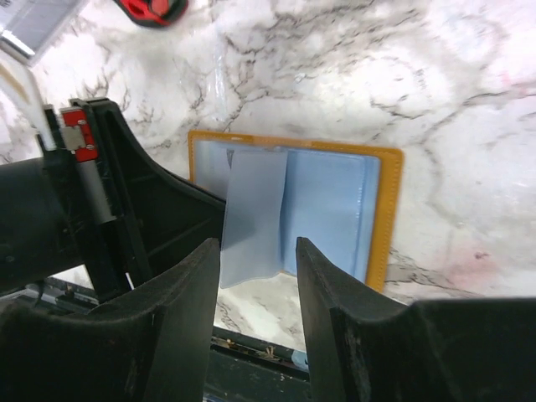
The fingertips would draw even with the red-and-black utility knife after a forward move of 17.2 centimeters.
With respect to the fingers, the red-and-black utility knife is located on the left.
